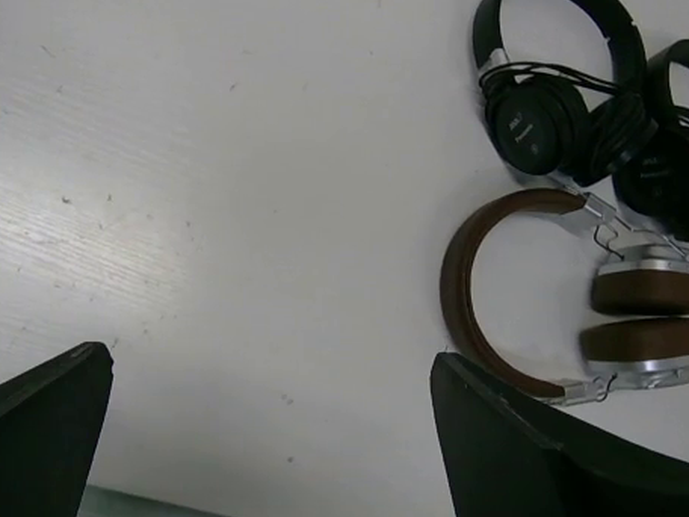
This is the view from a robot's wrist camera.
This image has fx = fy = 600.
- distance between the surface at column 532, row 380 and the surface at column 224, row 351: 22 cm
- distance between the surface at column 222, row 492 and the surface at column 632, row 173: 39 cm
- distance between the surface at column 509, row 424 and the surface at column 322, row 421: 32 cm
- the surface at column 224, row 351 distance from viewpoint: 38 cm
- camera-to-surface at column 509, row 424 distance: 10 cm
- the surface at column 532, row 380 depth (from camera): 44 cm
- which nearer the surface at column 632, row 173 or the surface at column 222, row 492: the surface at column 222, row 492
